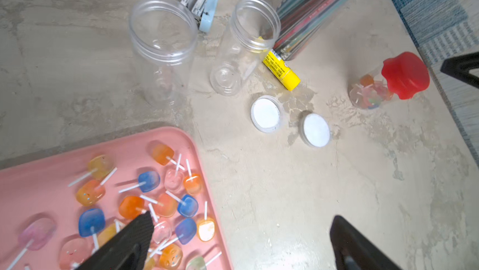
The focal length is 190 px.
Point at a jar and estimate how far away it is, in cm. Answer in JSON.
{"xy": [150, 20], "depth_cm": 14.3}
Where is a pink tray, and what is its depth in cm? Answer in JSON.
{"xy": [28, 190], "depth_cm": 17.1}
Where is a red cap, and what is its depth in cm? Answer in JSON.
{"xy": [404, 71], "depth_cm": 29.0}
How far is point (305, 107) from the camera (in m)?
0.329
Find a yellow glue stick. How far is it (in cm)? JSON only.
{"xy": [273, 61], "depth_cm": 30.4}
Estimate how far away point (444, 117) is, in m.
0.490
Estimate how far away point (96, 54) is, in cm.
23.1
